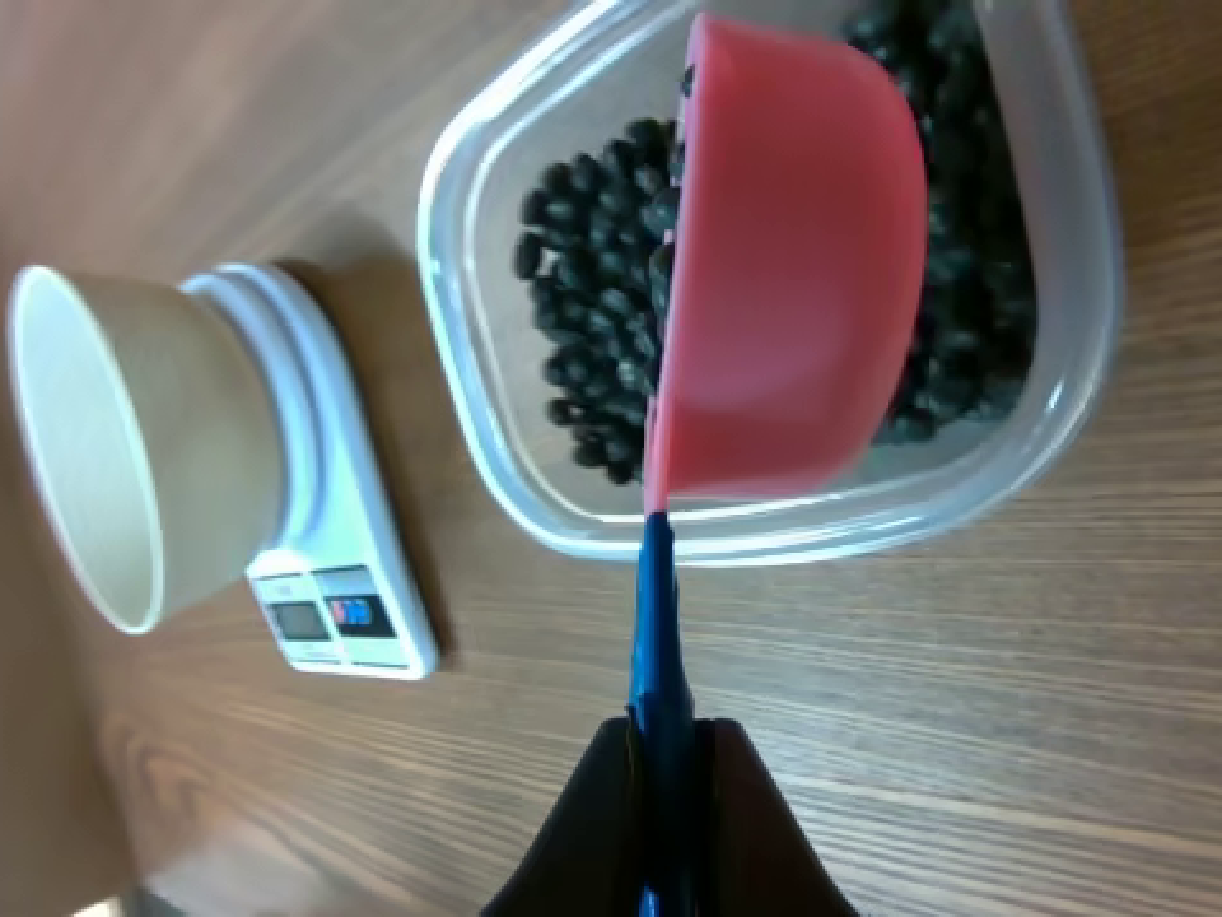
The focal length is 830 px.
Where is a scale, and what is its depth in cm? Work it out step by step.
Location: (332, 582)
Edges: (232, 265), (362, 675)
Apparent size = √((362 − 232)² + (675 − 265)²) = 430 px
Real size ≈ 21.5 cm
Depth = focal length × real size ÷ apparent size = 830 × 21.5 ÷ 430 = 41.5 cm
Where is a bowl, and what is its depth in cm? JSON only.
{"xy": [591, 77], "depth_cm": 18.6}
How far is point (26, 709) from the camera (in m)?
0.936
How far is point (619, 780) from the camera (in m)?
0.076
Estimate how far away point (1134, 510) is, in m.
0.192
